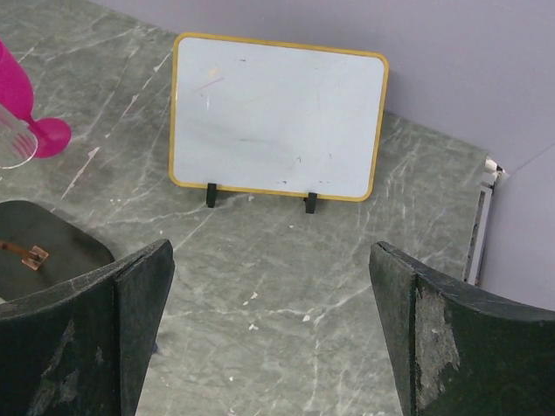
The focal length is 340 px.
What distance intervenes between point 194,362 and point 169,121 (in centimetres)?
37.5

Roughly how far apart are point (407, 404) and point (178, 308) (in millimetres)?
408

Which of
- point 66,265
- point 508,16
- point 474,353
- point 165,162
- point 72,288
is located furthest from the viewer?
point 165,162

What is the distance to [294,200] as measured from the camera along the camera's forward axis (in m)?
0.534

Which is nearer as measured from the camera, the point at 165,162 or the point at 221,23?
the point at 165,162

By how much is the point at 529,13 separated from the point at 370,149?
0.771 feet

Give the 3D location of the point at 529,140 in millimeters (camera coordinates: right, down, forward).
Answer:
(391, -105, 519)

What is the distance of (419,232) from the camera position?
20.72 inches

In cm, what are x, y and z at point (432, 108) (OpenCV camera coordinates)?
(25.7, -16.5, 56.1)

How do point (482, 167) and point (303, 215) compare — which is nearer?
point (303, 215)

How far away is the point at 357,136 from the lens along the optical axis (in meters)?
0.495

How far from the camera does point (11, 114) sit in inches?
17.63

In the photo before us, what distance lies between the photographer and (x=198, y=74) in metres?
0.474

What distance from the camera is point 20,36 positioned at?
62.9 cm

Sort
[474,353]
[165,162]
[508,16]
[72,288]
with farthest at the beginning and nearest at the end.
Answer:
[165,162]
[508,16]
[72,288]
[474,353]

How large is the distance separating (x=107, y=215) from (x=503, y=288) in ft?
1.897

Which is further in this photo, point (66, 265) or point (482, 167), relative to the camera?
point (482, 167)

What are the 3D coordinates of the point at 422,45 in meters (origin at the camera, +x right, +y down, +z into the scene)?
(0.203, -0.228, 0.470)

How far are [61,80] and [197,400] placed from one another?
564 millimetres

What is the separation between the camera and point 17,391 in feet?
0.213

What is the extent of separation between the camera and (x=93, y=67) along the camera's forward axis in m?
0.611

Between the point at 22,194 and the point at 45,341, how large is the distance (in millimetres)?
557

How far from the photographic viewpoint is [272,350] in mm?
452
